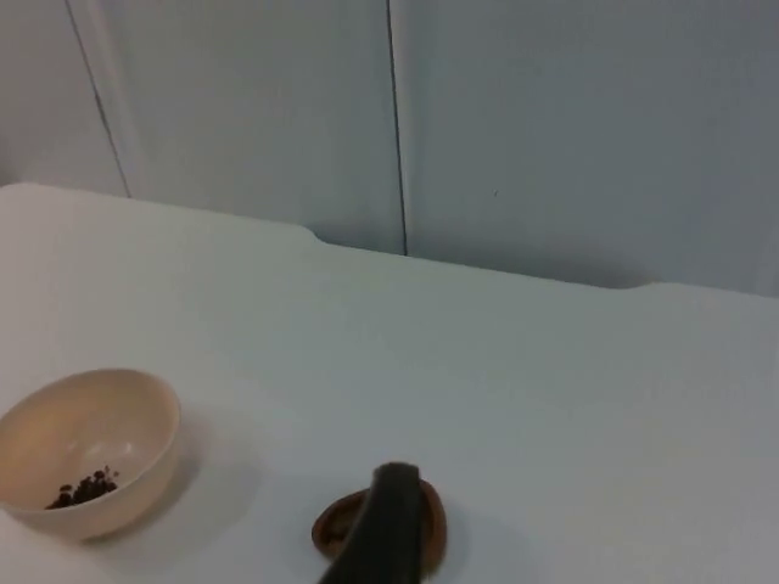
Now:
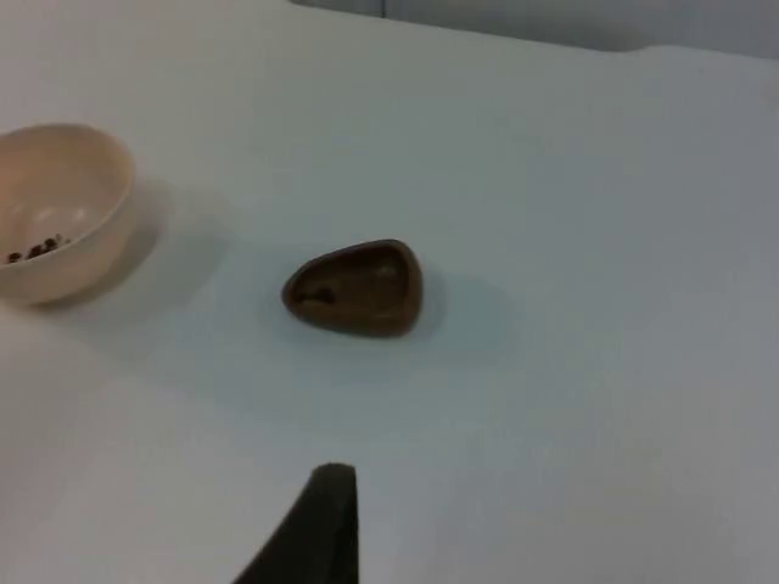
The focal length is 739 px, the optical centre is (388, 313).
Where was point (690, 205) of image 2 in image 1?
[699, 443]
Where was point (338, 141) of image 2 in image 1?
[367, 373]
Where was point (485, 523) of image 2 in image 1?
out of view
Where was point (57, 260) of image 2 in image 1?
[107, 506]
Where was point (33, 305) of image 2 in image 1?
[78, 541]
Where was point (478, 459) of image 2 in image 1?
out of view
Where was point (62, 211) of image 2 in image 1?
[112, 445]
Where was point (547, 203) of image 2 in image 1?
[562, 439]
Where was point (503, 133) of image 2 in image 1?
[518, 367]
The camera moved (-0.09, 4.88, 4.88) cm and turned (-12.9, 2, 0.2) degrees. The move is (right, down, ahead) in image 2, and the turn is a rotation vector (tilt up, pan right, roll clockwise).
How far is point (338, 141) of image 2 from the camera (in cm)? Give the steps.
Same point in image 1: (367, 373)
Lens distortion: small
Corrected for the turn = (367, 373) rotated by (12.9, -2, -0.2) degrees = (341, 206)
Disparity in y = 206 - 141 = 65 px
Pixels from centre = 206 - 313 = -107 px
Depth = (focal length * move down - pixels from centre * move ahead) / disparity = (739 * 4.88 - (-107) * 4.88) / 65 = (3606.32 - (-522.16)) / 65 = 4128.48 / 65 = 63.5 cm
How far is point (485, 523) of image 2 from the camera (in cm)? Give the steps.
Same point in image 1: out of view, so can't triangulate
Estimated depth: about 40.5 cm
